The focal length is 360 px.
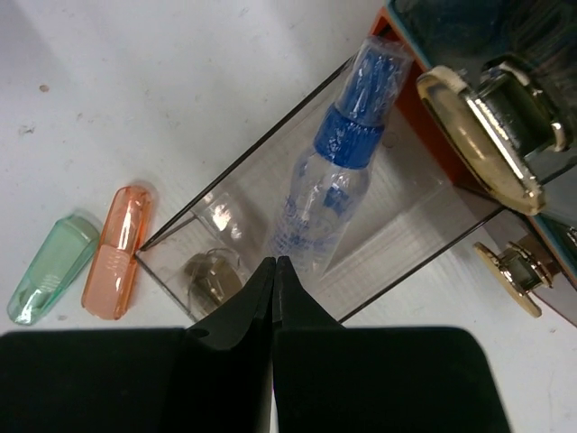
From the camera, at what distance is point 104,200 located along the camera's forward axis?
0.212 meters

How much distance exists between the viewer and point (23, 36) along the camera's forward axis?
0.634ft

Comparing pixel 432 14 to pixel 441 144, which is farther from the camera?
pixel 441 144

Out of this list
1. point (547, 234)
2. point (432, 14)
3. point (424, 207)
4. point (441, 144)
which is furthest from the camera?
point (424, 207)

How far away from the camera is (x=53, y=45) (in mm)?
193

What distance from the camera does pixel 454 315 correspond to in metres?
0.211

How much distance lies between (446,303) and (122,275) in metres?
0.192

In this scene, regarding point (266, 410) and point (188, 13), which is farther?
point (188, 13)

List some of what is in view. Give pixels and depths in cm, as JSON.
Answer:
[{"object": "blue-capped bottle", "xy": [334, 180], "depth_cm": 13.3}]

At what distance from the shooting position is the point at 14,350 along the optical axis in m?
0.033

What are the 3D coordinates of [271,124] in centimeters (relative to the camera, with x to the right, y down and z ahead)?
(-1.0, -5.1, 19.3)

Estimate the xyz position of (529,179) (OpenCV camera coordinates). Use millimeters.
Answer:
(48, -8, 71)

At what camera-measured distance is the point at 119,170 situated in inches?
8.13

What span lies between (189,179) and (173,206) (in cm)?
1.9

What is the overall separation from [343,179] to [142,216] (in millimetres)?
126

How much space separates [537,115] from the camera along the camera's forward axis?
0.070 m

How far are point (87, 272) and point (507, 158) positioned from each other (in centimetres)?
23.4

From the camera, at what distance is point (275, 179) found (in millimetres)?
200
